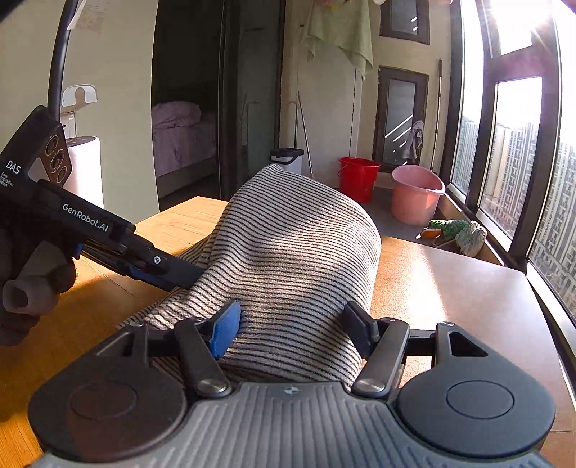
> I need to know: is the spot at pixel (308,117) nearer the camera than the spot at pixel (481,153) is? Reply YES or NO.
NO
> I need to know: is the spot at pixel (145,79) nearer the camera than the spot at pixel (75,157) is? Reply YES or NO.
NO
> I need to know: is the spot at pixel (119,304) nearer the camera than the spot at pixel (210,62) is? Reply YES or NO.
YES
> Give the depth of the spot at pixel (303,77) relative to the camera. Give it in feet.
about 6.4 ft
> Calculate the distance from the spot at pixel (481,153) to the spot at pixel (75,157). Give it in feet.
about 6.3 ft
